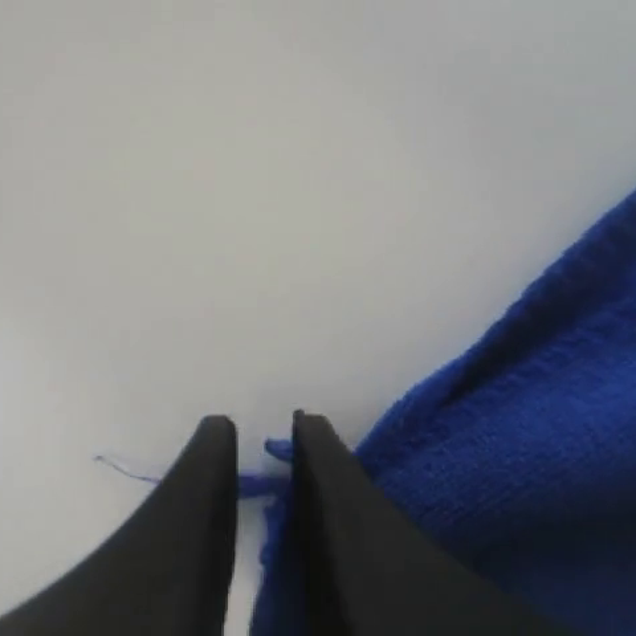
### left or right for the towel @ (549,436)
Right

